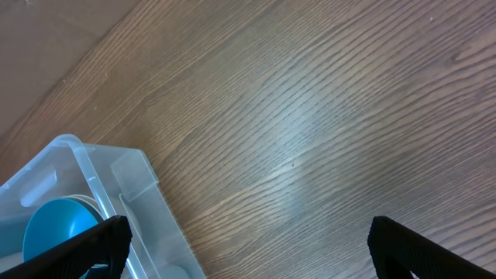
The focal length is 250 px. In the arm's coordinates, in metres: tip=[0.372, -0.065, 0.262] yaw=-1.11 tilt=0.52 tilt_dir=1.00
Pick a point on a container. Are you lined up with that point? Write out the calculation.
Container: pixel (45, 179)
Going straight down, the gripper lands at: (300, 165)
Gap right in the picture ≈ -0.360 m
Gap up in the picture ≈ -0.023 m
Picture right, in the arm's axes = (cos(yaw), sin(yaw)) = (cos(-1.11), sin(-1.11)) = (0.445, -0.896)
Picture up, in the arm's axes = (-sin(yaw), cos(yaw)) = (0.896, 0.445)
Move = gap right · picture right + gap up · picture up = -0.360 · (0.445, -0.896) + (-0.023) · (0.896, 0.445) = (-0.181, 0.312) m
New position = tip + move = (0.372, -0.065) + (-0.181, 0.312) = (0.191, 0.247) m
Distance to move = √((-0.181)² + 0.312²) = 0.361 m
Lined up (within 0.02 m)? 0.361 ≥ 0.02, so no
